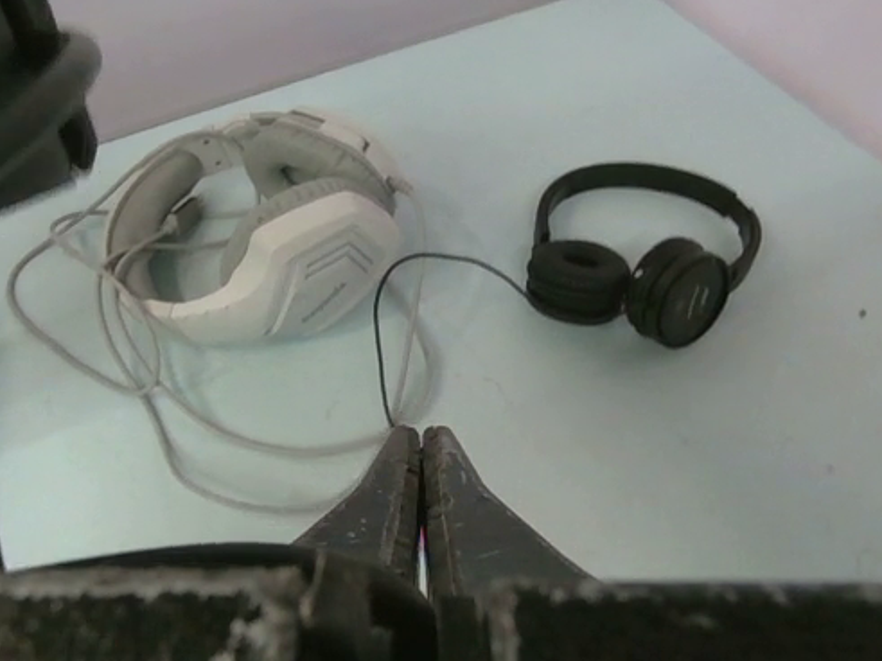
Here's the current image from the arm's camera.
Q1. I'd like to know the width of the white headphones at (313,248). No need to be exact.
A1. 0.18 m

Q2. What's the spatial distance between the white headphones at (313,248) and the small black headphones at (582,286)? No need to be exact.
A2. 0.17 m

